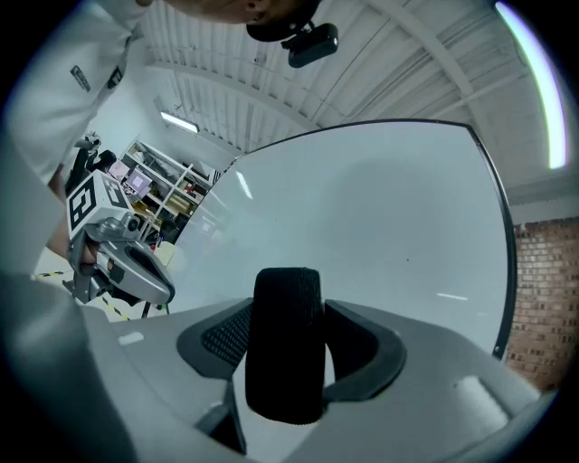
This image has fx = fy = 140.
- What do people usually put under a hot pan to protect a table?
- A trivet or heat-proof mat.
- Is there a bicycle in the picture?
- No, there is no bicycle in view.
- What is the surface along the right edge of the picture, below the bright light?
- It is a brick wall.
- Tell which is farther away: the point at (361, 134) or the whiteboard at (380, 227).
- The point at (361, 134) is further away.
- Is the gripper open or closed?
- The gripper is closed around a black block-shaped object.
